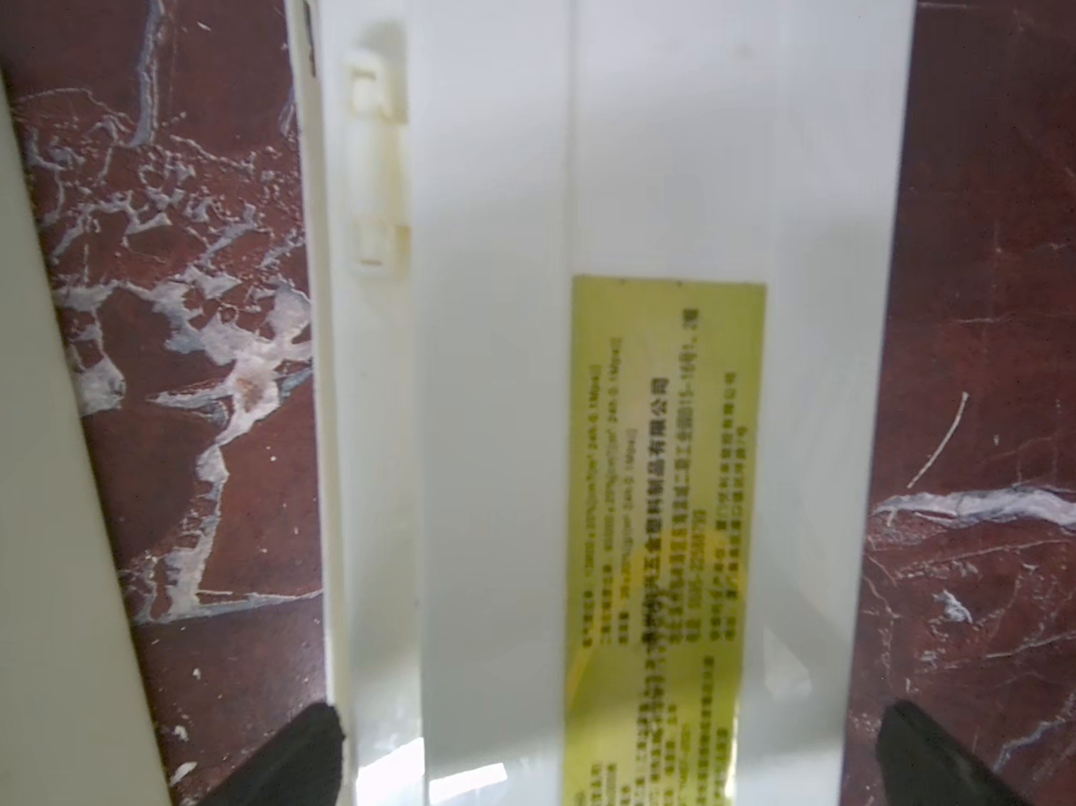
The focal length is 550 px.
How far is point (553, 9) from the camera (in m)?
0.073
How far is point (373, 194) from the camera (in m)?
0.077
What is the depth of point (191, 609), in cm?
18.1
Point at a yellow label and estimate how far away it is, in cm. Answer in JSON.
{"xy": [666, 340], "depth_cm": 8.0}
